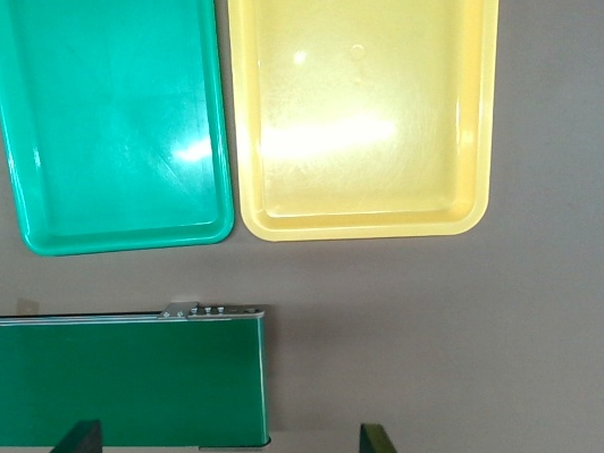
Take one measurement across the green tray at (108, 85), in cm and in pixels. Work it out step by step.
True size: about 24.8 cm
Edge pixels: (3, 130), (221, 109)
Size in the image = sqrt((221 - 3)^2 + (130 - 109)^2) = 219 px
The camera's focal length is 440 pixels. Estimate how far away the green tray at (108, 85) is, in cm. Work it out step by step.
Depth = focal length * true size / size in the image = 440 * 24.8 / 219 = 49.8 cm
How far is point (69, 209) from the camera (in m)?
0.526
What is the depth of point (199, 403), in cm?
48.9
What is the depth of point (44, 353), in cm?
48.9
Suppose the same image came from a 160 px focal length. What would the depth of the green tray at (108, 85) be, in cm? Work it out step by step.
Depth = focal length * true size / size in the image = 160 * 24.8 / 219 = 18.1 cm
